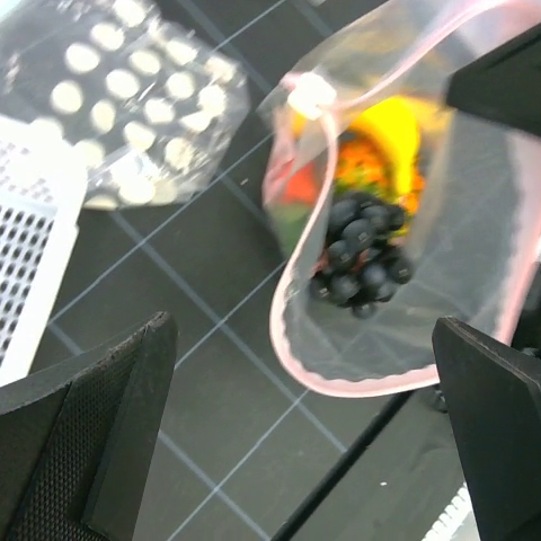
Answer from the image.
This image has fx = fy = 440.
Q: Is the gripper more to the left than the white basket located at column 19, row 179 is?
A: Nope
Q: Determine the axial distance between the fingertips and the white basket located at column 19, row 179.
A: The white basket located at column 19, row 179: 21.6 centimetres.
